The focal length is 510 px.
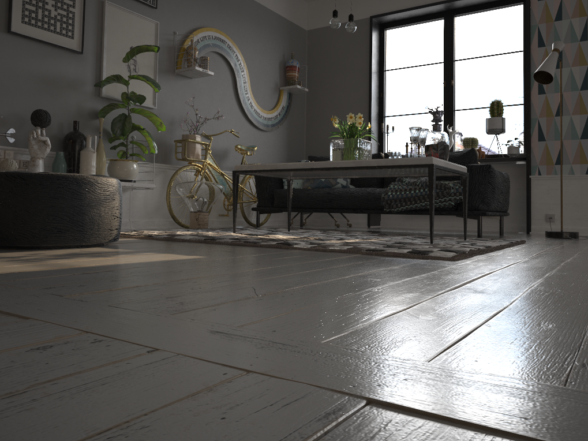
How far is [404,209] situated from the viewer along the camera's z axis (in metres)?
4.15

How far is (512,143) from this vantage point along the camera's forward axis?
3417 cm

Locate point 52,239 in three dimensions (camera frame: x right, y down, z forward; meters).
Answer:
(-1.06, 0.08, 2.25)

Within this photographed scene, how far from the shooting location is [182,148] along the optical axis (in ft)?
15.5

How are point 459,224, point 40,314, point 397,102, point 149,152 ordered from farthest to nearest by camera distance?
1. point 397,102
2. point 459,224
3. point 149,152
4. point 40,314

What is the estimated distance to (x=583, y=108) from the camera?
16.4 ft

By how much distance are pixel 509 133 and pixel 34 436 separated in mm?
37400

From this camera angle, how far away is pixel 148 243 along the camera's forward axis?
274 cm

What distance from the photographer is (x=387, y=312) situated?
997 millimetres

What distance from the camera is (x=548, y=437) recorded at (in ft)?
1.49

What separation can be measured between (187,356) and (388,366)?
260 mm

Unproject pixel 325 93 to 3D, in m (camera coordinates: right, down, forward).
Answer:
(0.41, -1.66, 6.59)

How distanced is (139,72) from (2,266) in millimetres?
3199

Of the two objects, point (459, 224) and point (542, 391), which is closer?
point (542, 391)

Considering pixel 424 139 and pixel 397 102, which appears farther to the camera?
pixel 397 102

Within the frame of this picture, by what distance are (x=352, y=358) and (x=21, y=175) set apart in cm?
201

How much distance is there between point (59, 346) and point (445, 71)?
5.93m

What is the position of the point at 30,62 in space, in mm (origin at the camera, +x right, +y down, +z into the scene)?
(-1913, -1144, 3633)

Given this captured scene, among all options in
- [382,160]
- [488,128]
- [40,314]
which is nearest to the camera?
[40,314]

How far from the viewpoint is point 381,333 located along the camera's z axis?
0.83 m

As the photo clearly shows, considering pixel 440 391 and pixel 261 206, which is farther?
pixel 261 206

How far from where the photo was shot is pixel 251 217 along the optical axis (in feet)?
19.2

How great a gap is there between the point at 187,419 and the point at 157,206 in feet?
14.3
